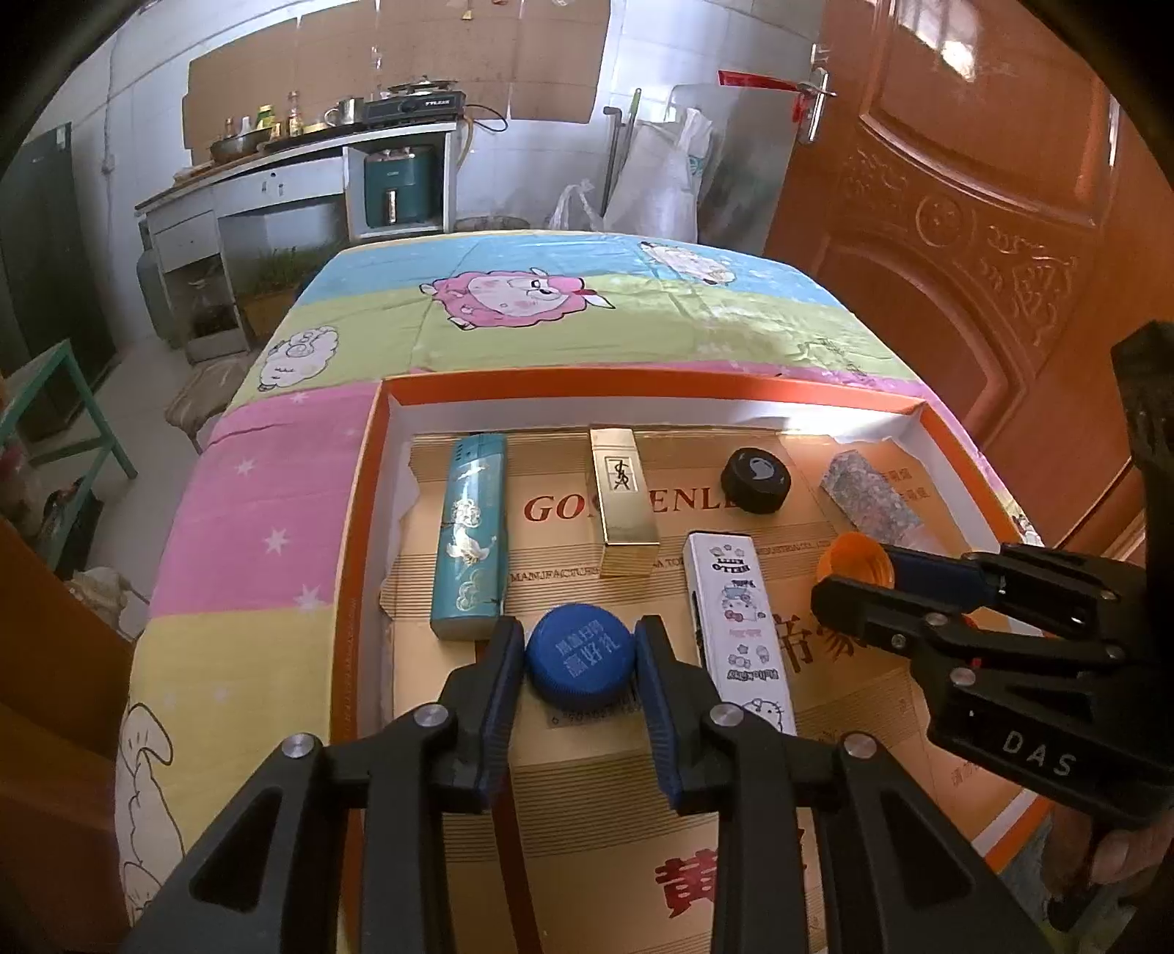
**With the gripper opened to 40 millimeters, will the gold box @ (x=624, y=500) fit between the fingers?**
yes

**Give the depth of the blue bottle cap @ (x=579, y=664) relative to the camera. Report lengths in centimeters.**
11.2 centimeters

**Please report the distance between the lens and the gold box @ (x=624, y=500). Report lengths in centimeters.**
14.9 centimeters

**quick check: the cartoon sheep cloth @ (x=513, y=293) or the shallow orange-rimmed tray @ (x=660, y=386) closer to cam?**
the shallow orange-rimmed tray

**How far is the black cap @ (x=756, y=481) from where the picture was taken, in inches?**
6.8 inches

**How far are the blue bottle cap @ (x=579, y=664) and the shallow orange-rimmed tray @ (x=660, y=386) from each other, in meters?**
0.124 meters

